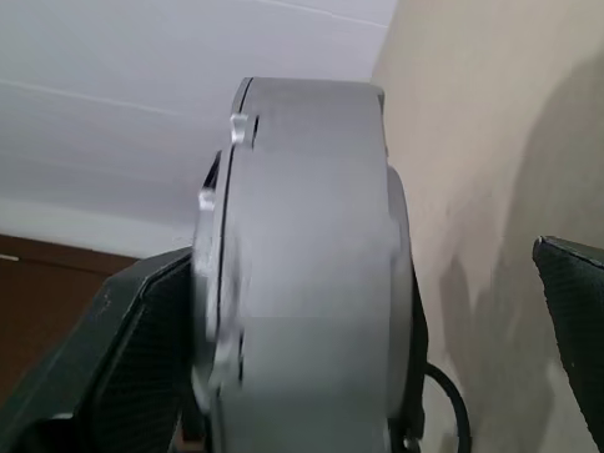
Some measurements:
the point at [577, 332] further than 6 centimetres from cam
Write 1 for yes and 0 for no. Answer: 1
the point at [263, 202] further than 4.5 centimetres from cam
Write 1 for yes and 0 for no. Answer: 1
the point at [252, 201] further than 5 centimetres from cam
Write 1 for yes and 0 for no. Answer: 1
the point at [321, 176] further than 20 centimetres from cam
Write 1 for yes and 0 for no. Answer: 0
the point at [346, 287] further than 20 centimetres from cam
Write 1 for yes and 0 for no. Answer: 0
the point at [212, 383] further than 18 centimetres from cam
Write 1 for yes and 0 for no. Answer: 0
